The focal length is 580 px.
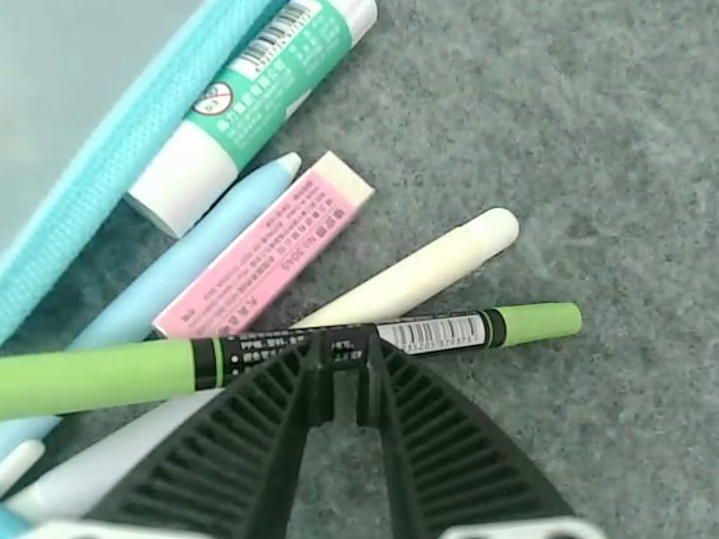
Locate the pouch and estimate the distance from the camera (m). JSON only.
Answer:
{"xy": [48, 68], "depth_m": 0.153}

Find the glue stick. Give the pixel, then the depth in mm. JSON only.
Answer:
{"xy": [256, 82], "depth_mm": 145}

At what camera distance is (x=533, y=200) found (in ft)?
0.553

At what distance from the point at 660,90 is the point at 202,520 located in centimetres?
18.1

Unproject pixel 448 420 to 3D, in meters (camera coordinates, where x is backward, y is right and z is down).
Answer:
(-0.103, 0.016, 0.027)

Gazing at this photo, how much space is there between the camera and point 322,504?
144 millimetres

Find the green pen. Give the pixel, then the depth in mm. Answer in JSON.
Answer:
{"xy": [87, 377], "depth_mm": 115}

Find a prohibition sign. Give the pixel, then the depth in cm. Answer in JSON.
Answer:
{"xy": [221, 98], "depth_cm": 14.3}

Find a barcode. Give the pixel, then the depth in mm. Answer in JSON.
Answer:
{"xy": [274, 45], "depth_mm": 149}

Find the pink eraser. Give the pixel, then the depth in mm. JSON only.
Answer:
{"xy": [266, 261], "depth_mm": 139}

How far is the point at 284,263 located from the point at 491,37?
9.8cm

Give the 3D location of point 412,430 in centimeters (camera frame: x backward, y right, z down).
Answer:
(-10.3, 0.9, 2.8)

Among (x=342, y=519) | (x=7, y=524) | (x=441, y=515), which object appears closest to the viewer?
(x=441, y=515)

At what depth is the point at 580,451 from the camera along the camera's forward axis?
0.157m

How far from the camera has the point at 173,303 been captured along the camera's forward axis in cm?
13.4

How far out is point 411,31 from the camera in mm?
172

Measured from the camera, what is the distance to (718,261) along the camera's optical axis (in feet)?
0.573

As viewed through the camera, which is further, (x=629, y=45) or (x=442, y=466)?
(x=629, y=45)

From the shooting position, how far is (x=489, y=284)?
6.35 inches

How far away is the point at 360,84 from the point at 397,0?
31 mm

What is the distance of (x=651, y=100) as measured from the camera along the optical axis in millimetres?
181

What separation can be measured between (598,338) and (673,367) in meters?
0.024

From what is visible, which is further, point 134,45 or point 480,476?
point 134,45
